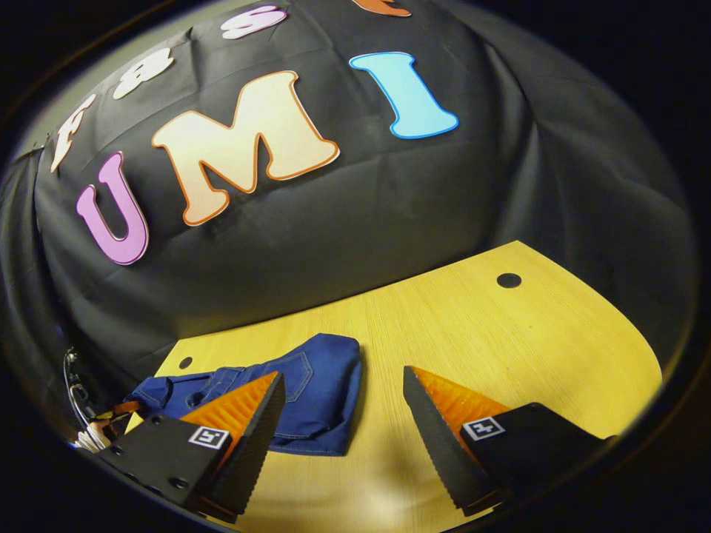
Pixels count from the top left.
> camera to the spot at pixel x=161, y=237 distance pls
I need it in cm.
46.9 centimeters.
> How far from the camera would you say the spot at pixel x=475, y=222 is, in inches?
22.3 inches.
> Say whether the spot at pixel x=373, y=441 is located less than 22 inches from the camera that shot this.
Yes.
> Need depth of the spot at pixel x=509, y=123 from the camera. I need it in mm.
476 millimeters.
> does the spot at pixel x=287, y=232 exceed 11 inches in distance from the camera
Yes.
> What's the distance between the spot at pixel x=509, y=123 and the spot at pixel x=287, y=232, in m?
0.739 meters.
